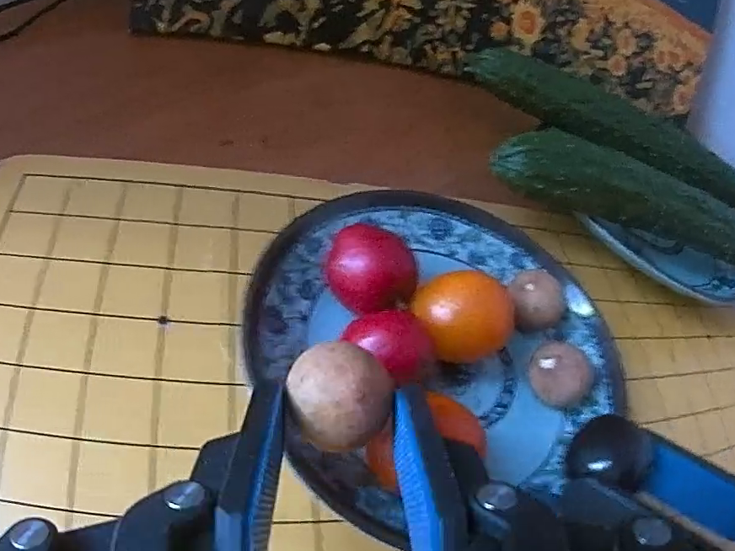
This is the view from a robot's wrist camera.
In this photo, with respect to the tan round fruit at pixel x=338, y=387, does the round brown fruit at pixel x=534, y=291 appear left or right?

right

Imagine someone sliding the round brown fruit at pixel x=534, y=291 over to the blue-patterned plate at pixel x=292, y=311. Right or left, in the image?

left

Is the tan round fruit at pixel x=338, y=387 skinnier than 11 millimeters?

No.

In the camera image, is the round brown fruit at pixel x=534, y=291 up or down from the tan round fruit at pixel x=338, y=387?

up

